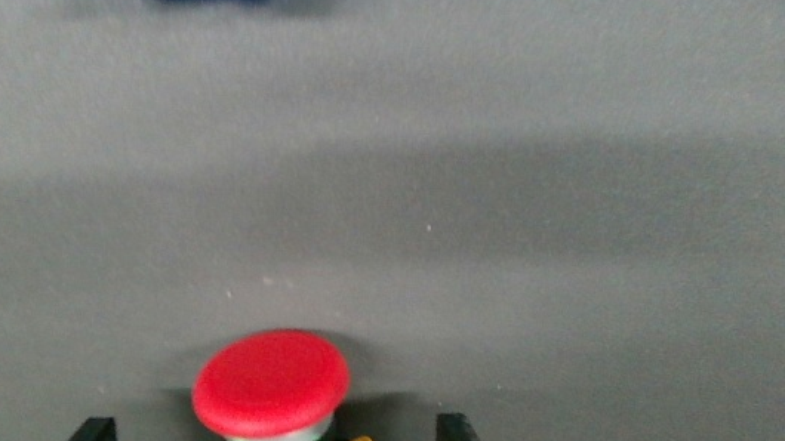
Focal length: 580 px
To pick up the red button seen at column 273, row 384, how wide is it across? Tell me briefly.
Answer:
That'd be about 3.9 cm.
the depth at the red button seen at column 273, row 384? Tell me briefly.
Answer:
Looks like 14.0 cm.
